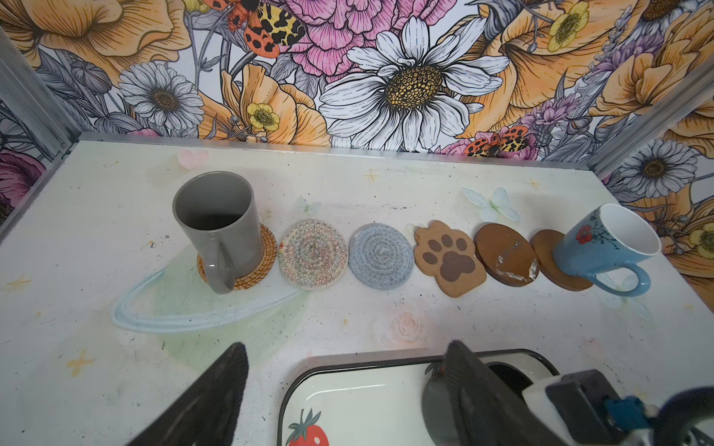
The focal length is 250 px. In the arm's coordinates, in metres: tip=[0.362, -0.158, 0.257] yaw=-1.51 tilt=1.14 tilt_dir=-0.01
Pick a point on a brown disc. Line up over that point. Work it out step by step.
Brown disc: at (506, 255)
Where the gripper would land: (313, 405)
Offset right in the image ≈ 0.311 m
Offset up in the image ≈ 0.193 m
Image right, in the arm's axes = (cos(yaw), sin(yaw)) = (cos(-1.51), sin(-1.51)) = (0.061, -0.998)
Image up, in the arm's axes = (-sin(yaw), cos(yaw)) = (0.998, 0.061)
Move = offset right · image right + offset up · image up = 0.311 · (0.061, -0.998) + 0.193 · (0.998, 0.061) = (0.212, -0.299) m
Target = tip + move = (0.362, -0.158) + (0.212, -0.299) = (0.574, -0.457) m
Distance to move = √(0.212² + (-0.299)²) = 0.367 m
Lined up already (within 0.02 m)? 0.367 ≥ 0.02, so no
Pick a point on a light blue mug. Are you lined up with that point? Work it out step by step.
Light blue mug: at (602, 247)
Where the gripper would land: (313, 405)
Offset right in the image ≈ 0.393 m
Offset up in the image ≈ 0.163 m
Image right, in the arm's axes = (cos(yaw), sin(yaw)) = (cos(-1.51), sin(-1.51)) = (0.061, -0.998)
Image up, in the arm's axes = (-sin(yaw), cos(yaw)) = (0.998, 0.061)
Move = offset right · image right + offset up · image up = 0.393 · (0.061, -0.998) + 0.163 · (0.998, 0.061) = (0.187, -0.382) m
Target = tip + move = (0.362, -0.158) + (0.187, -0.382) = (0.549, -0.540) m
Distance to move = √(0.187² + (-0.382)²) = 0.425 m
Lined up (within 0.02 m)? 0.425 ≥ 0.02, so no
